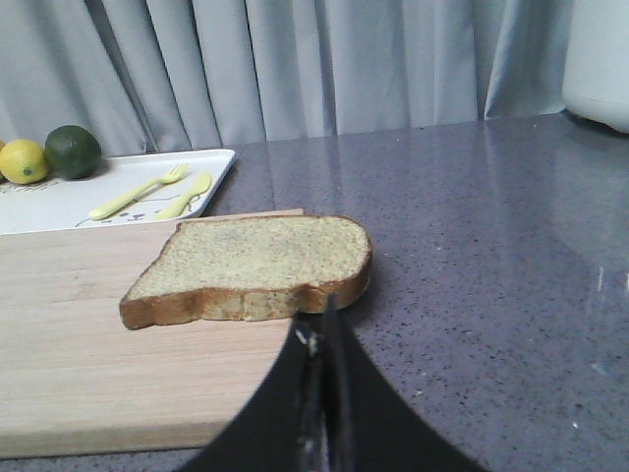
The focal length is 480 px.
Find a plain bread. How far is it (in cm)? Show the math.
Position in the image: (257, 266)
Opposite edges: (140, 274), (371, 258)
Span in the image = √((371 − 140)² + (274 − 258)²) = 232 px
Actual span ≈ 14.3 cm
Distance = focal length × actual span ÷ span in the image = 480 × 14.3 ÷ 232 = 29.6 cm
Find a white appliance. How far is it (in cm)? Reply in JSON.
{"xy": [600, 58], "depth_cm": 56.7}
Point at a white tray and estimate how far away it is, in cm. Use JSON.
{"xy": [58, 197], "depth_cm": 58.3}
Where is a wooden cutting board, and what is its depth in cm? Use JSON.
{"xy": [68, 333], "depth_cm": 28.1}
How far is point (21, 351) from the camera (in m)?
0.270
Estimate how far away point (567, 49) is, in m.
0.638
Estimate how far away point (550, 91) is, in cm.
73.5
